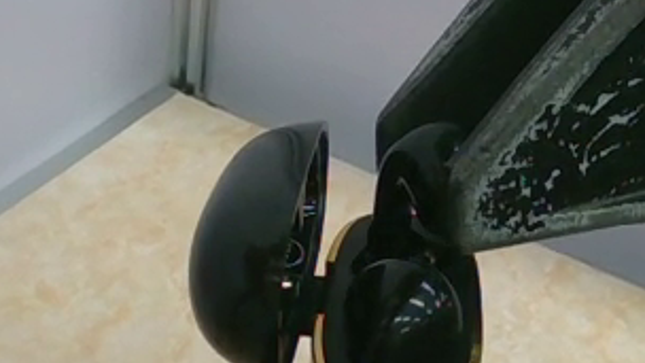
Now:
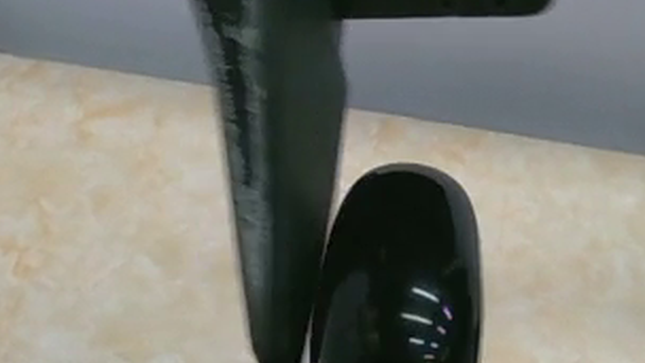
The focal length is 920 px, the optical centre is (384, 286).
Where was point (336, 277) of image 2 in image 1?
moved
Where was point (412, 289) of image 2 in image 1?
moved
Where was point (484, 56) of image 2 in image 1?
out of view
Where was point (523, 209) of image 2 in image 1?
out of view
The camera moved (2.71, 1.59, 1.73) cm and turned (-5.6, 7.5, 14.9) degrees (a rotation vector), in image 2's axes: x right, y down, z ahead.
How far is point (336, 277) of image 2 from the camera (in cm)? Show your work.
In image 1: it moved, so can't triangulate
Estimated depth ≈ 12.2 cm
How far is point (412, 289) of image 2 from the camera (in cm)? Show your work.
In image 1: it moved, so can't triangulate
Estimated depth ≈ 11.8 cm
